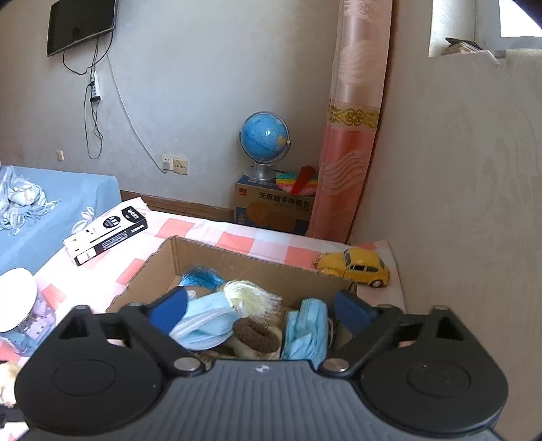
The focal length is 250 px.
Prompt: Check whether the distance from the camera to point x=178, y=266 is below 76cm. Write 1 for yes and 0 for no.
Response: 1

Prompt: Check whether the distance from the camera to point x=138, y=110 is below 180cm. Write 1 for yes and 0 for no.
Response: 1

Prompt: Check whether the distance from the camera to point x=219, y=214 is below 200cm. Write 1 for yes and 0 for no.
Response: 1

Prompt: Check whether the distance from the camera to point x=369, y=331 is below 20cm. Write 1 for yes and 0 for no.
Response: 1

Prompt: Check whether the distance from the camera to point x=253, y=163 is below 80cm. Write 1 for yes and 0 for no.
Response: 0

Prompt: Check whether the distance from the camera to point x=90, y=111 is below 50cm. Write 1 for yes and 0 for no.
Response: 0

